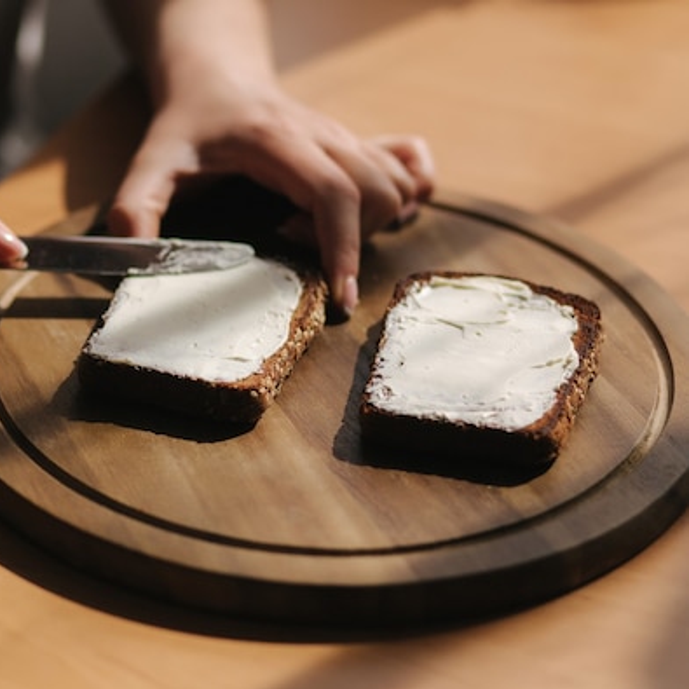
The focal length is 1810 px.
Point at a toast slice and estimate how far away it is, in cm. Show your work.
Pixel: (480, 368)
Edges: (365, 386), (599, 347)
Apparent span = √((599 - 365)² + (386 - 347)²) = 237 px
True span ≈ 8.3 cm
Depth = focal length × true span / apparent span = 1810 × 8.3 / 237 = 63.4 cm
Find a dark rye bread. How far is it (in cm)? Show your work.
Pixel: (489, 435)
Edges: (363, 436), (597, 365)
Apparent span = √((597 - 363)² + (436 - 365)²) = 245 px
True span ≈ 8.2 cm
Depth = focal length × true span / apparent span = 1810 × 8.2 / 245 = 60.6 cm
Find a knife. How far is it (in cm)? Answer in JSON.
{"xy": [51, 253], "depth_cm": 70.4}
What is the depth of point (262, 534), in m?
0.587
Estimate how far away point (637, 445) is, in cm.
61.7
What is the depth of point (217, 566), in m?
0.577
